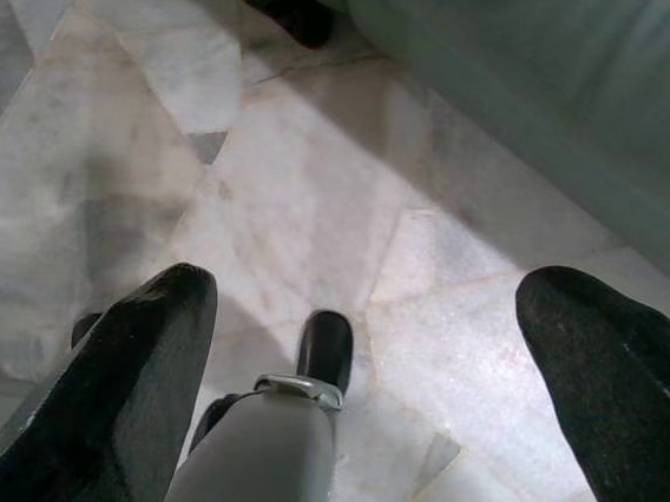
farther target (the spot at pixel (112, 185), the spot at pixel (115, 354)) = The spot at pixel (112, 185)
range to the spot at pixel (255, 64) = 67.9 centimetres
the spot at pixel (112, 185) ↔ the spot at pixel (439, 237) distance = 46.5 centimetres
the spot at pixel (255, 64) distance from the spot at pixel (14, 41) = 36.2 centimetres
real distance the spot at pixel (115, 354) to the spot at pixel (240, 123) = 64.8 centimetres
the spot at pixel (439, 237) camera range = 64.9 centimetres
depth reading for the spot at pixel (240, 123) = 67.3 centimetres
